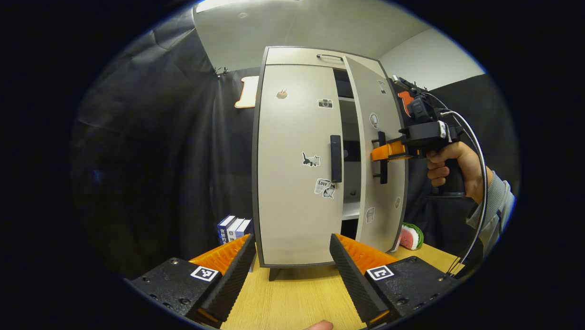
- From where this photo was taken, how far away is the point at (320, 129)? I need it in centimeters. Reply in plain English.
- The camera sees the point at (320, 129) at a depth of 42 centimeters.
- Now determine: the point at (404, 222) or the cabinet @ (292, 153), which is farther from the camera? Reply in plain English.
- Of the point at (404, 222) and the cabinet @ (292, 153), the one sitting further away is the point at (404, 222).
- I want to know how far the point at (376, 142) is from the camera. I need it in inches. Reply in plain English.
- The point at (376, 142) sits 14 inches from the camera.
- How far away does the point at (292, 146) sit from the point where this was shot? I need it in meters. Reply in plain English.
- Measured from the camera, the point at (292, 146) is 0.41 meters away.
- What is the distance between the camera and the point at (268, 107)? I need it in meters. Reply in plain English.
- The distance from the camera to the point at (268, 107) is 0.42 meters.
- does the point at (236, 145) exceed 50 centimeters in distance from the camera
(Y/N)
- Y
